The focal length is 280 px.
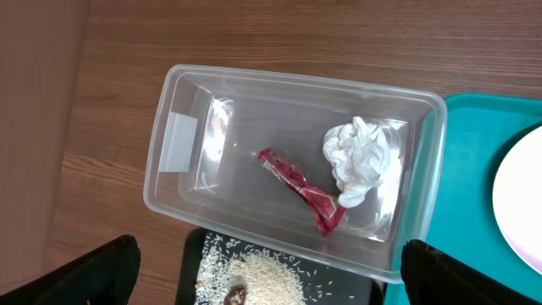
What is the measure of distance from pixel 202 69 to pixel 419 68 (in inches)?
10.95

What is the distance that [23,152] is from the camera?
0.48 metres

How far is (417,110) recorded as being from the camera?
0.29 meters

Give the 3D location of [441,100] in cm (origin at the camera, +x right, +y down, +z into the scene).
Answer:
(15.7, -4.9, 25.2)

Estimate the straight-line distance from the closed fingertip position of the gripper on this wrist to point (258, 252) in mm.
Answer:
329

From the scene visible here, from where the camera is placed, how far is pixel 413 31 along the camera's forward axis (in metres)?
0.36

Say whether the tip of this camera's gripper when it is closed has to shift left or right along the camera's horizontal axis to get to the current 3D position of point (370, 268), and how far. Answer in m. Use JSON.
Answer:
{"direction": "right", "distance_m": 0.099}

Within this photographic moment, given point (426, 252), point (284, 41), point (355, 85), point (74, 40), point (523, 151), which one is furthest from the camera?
point (74, 40)

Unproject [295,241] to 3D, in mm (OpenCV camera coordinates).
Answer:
(30, 115, 358)

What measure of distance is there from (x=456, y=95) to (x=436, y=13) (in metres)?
0.12

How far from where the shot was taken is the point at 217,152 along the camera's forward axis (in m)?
0.43

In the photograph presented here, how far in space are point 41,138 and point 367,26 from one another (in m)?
0.59

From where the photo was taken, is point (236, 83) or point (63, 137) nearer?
point (236, 83)

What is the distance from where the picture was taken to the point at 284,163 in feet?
1.21

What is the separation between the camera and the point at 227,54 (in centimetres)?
44.3

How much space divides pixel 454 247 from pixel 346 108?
21.4 centimetres

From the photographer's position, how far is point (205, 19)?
1.508 ft

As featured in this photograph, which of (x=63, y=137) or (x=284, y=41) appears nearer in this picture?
(x=284, y=41)

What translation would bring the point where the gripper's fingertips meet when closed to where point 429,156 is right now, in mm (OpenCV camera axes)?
(151, -31, 165)

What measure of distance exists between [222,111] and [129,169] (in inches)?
8.22

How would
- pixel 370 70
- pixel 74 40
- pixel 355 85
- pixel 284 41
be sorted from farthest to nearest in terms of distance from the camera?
1. pixel 74 40
2. pixel 284 41
3. pixel 370 70
4. pixel 355 85

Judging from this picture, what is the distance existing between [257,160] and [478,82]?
304mm

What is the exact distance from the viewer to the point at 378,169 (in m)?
0.31

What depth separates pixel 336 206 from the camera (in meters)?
0.35

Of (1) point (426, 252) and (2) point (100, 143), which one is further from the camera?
(2) point (100, 143)

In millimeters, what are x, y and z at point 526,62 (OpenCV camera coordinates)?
(301, -108, 323)

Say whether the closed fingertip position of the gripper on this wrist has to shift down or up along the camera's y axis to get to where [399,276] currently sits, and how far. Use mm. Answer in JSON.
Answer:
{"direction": "down", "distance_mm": 83}
